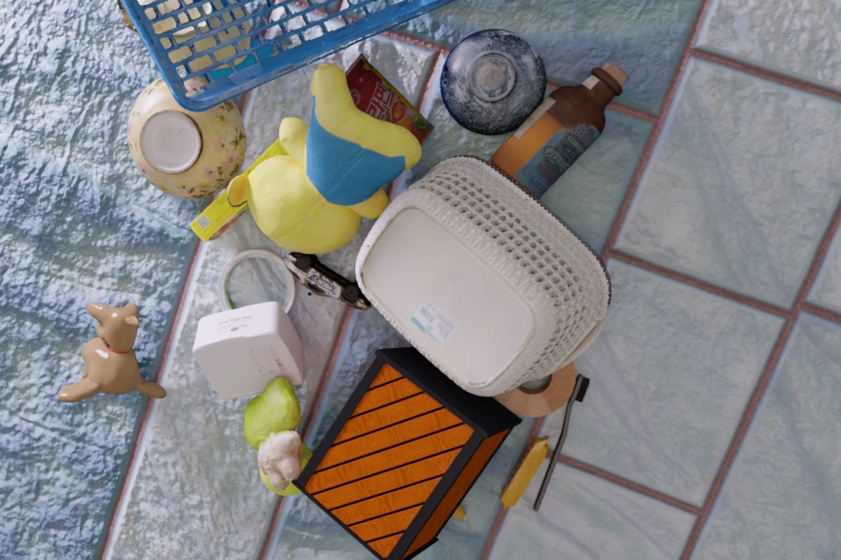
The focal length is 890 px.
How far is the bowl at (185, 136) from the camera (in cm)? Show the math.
Opposite edges: (164, 80), (164, 192)
Real size ~ 12.7 cm
Apparent size = 192 - 80 = 112 px
Depth = focal length * real size / apparent size = 890 * 12.7 / 112 = 100.9 cm
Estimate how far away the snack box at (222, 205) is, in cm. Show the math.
Opposite edges: (284, 149), (197, 236)
Real size ~ 14.2 cm
Apparent size = sqrt((284 - 197)**2 + (236 - 149)**2) = 123 px
Depth = focal length * real size / apparent size = 890 * 14.2 / 123 = 102.7 cm
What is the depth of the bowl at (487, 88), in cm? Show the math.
Opposite edges: (440, 80), (546, 80)
Real size ~ 11.4 cm
Apparent size = 546 - 440 = 106 px
Depth = focal length * real size / apparent size = 890 * 11.4 / 106 = 95.7 cm
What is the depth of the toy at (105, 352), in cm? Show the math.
Opposite edges: (57, 392), (166, 392)
Real size ~ 12.9 cm
Apparent size = 166 - 57 = 109 px
Depth = focal length * real size / apparent size = 890 * 12.9 / 109 = 105.3 cm
